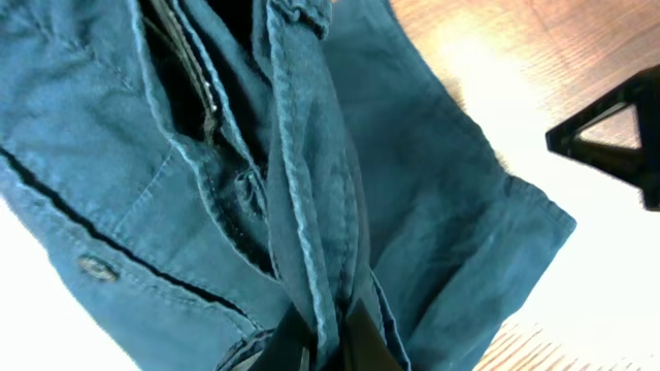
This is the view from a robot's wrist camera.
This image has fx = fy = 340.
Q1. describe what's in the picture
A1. A bunched-up blue garment with a zipper lies on a wood-grain surface, with dark gripper fingers at the bottom edge and a black pointed object at the right.

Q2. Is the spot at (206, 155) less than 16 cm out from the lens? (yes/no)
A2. No

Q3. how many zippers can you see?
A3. There is one zipper visible.

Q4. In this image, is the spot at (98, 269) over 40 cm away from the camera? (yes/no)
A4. No

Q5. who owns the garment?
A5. I can't tell who owns it from the photo.

